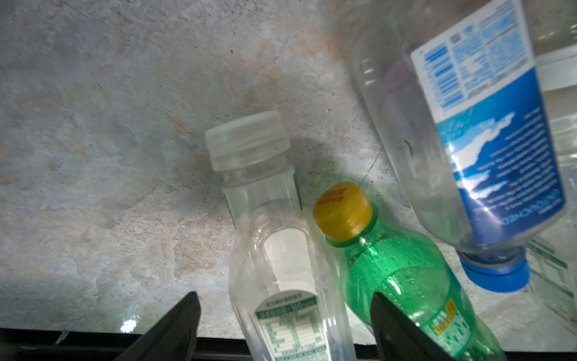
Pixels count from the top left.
Query: At what distance from the camera does the green bottle located at (399, 275) appear? No need to be exact.
Result: 102 mm.
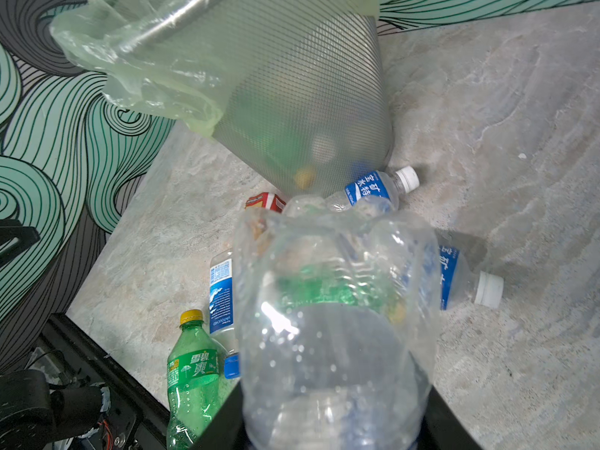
Query: At what distance from the camera does the spot at pixel (339, 150) appear? No need to be exact.
Result: 300 mm.
